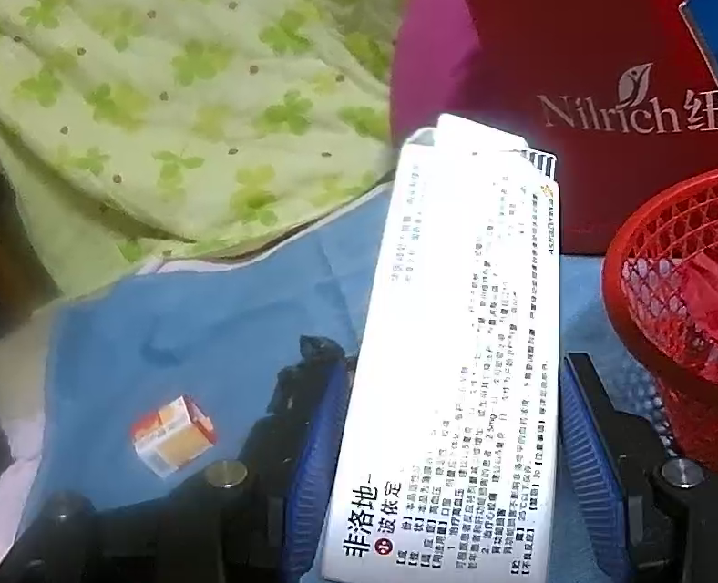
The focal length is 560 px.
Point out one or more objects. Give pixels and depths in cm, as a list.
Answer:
- small orange box (172, 424): 55.3 cm
- blue cloth (193, 338): 77.8 cm
- white carton (457, 383): 10.9 cm

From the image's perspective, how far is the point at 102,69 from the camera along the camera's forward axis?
1.012 meters

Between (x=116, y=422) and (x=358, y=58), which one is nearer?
(x=116, y=422)

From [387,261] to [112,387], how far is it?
2.499ft

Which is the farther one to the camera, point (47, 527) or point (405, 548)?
point (405, 548)

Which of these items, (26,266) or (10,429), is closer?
(10,429)

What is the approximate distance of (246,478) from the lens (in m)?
0.083

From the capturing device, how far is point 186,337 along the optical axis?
0.784 metres

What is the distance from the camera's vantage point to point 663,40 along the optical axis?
0.309 m

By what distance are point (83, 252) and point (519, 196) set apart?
1.250 m

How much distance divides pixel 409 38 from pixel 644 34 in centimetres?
44.3

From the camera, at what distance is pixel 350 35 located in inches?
39.72

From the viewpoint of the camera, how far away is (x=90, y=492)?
0.590 metres

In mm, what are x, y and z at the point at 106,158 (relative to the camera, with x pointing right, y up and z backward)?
(-513, 248, -1016)

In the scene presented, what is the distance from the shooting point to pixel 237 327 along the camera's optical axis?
29.48 inches

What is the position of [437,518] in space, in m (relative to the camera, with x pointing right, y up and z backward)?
(0.013, -0.043, -0.099)

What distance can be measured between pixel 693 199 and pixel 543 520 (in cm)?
32.4

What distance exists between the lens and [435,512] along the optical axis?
3.91 inches
